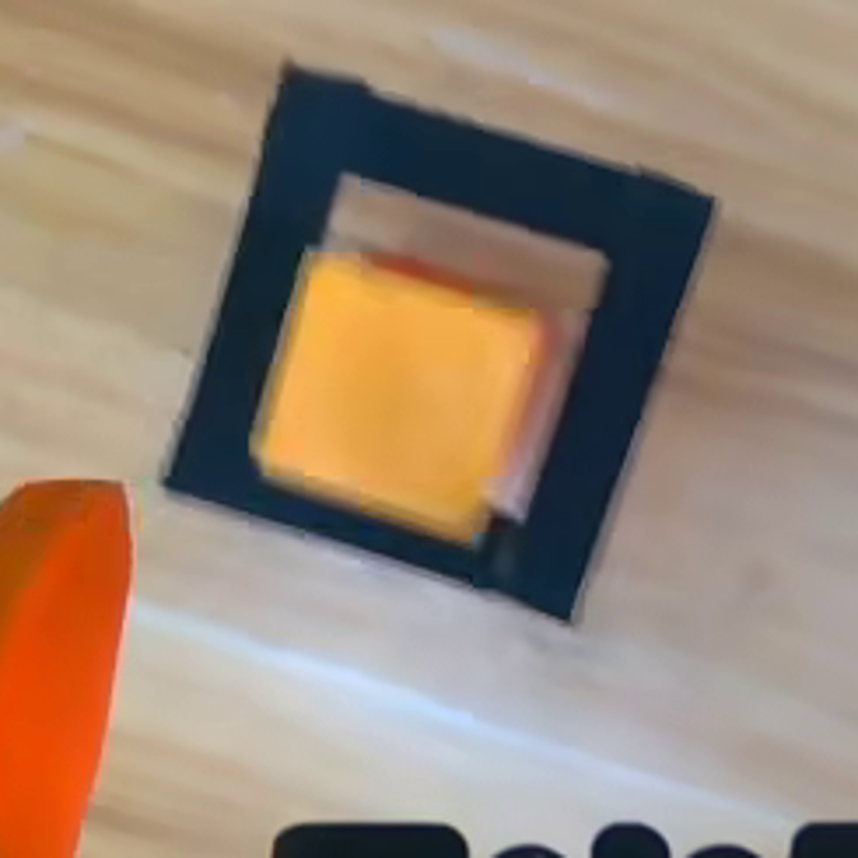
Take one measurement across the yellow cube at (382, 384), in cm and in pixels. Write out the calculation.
True size ≈ 4.5 cm
Opposite edges: (278, 348), (522, 434)
Apparent size = √((522 − 278)² + (434 − 348)²) = 259 px
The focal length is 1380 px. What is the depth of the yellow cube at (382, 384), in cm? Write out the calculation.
Distance = focal length × true size ÷ apparent size = 1380 × 4.5 ÷ 259 = 24.0 cm
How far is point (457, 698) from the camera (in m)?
0.321
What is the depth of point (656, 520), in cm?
31.3
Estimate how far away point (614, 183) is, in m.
0.306
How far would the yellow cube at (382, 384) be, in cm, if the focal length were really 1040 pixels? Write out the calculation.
Distance = focal length × true size ÷ apparent size = 1040 × 4.5 ÷ 259 = 18.1 cm
